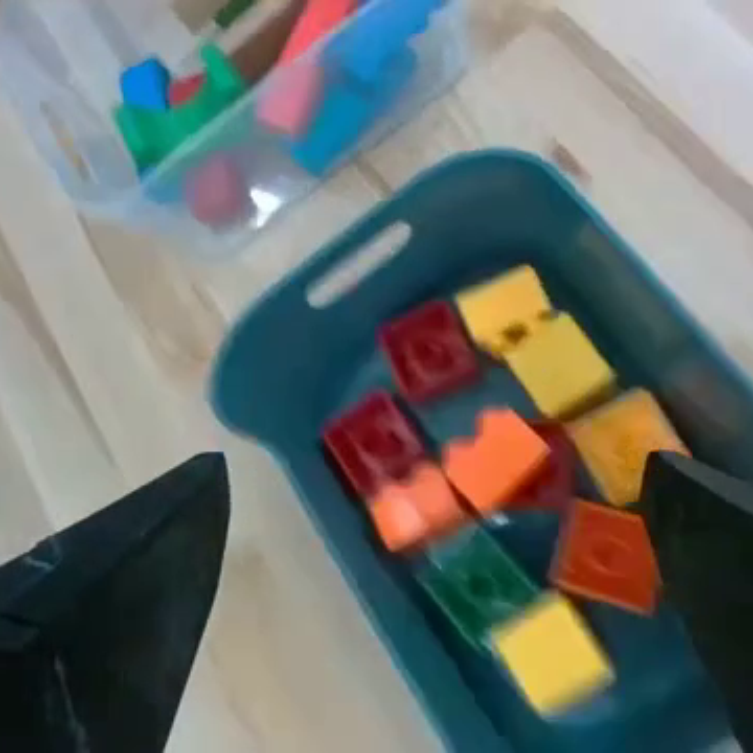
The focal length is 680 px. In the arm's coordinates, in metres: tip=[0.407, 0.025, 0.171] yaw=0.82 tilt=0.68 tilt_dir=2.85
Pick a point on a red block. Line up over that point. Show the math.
Red block: pixel (425, 344)
Going straight down, the gripper lands at: (560, 518)
Gap right in the picture ≈ -0.049 m
Gap up in the picture ≈ 0.072 m
Picture right, in the arm's axes = (cos(yaw), sin(yaw)) = (cos(0.82), sin(0.82)) = (0.682, 0.731)
Picture up, in the arm's axes = (-sin(yaw), cos(yaw)) = (-0.731, 0.682)
Move = gap right · picture right + gap up · picture up = -0.049 · (0.682, 0.731) + 0.072 · (-0.731, 0.682) = (-0.086, 0.013) m
Target = tip + move = (0.407, 0.025) + (-0.086, 0.013) = (0.321, 0.038) m
Length of the move = √((-0.086)² + 0.013²) = 0.087 m
Lined up before moving (within 0.02 m)? 0.087 ≥ 0.02, so no
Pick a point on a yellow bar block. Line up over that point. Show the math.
Yellow bar block: pixel (555, 362)
Going straight down, the gripper lands at: (560, 518)
Gap right in the picture ≈ 0.003 m
Gap up in the picture ≈ 0.057 m
Picture right, in the arm's axes = (cos(yaw), sin(yaw)) = (cos(0.82), sin(0.82)) = (0.682, 0.731)
Picture up, in the arm's axes = (-sin(yaw), cos(yaw)) = (-0.731, 0.682)
Move = gap right · picture right + gap up · picture up = 0.003 · (0.682, 0.731) + 0.057 · (-0.731, 0.682) = (-0.040, 0.041) m
Target = tip + move = (0.407, 0.025) + (-0.040, 0.041) = (0.367, 0.066) m
Length of the move = √((-0.040)² + 0.041²) = 0.057 m
Lined up before moving (within 0.02 m)? 0.057 ≥ 0.02, so no
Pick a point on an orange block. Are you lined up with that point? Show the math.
Orange block: pixel (496, 461)
Going straight down, the gripper lands at: (560, 518)
Gap right in the picture ≈ -0.016 m
Gap up in the picture ≈ 0.019 m
Picture right, in the arm's axes = (cos(yaw), sin(yaw)) = (cos(0.82), sin(0.82)) = (0.682, 0.731)
Picture up, in the arm's axes = (-sin(yaw), cos(yaw)) = (-0.731, 0.682)
Move = gap right · picture right + gap up · picture up = -0.016 · (0.682, 0.731) + 0.019 · (-0.731, 0.682) = (-0.025, 0.001) m
Target = tip + move = (0.407, 0.025) + (-0.025, 0.001) = (0.382, 0.026) m
Length of the move = √((-0.025)² + 0.001²) = 0.025 m
Lined up (within 0.02 m)? 0.025 ≥ 0.02, so no
